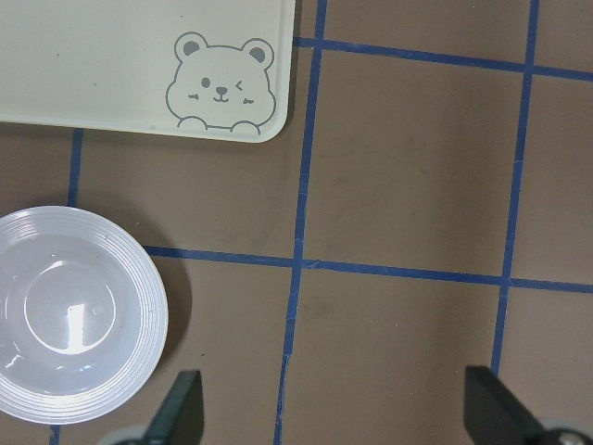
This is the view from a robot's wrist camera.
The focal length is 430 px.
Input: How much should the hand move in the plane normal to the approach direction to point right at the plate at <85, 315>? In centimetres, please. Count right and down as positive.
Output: [-24.1, 7.5]
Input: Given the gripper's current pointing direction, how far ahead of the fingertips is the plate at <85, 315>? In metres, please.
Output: 0.295
